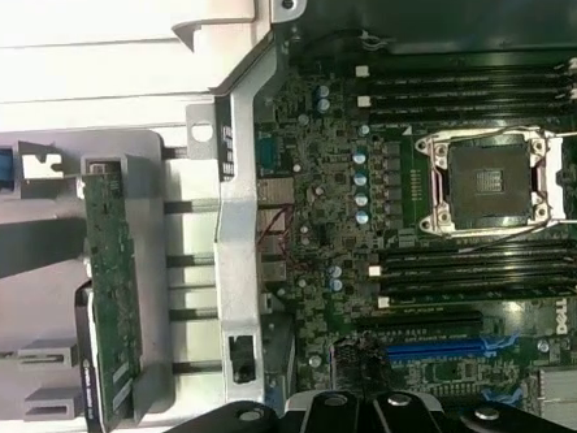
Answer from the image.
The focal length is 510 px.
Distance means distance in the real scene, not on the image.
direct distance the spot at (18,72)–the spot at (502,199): 36 centimeters
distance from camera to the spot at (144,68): 38 centimeters
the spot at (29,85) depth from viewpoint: 39 centimeters
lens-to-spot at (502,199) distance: 35 centimeters
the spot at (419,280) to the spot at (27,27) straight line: 34 centimeters
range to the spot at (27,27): 38 centimeters
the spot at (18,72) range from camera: 39 centimeters
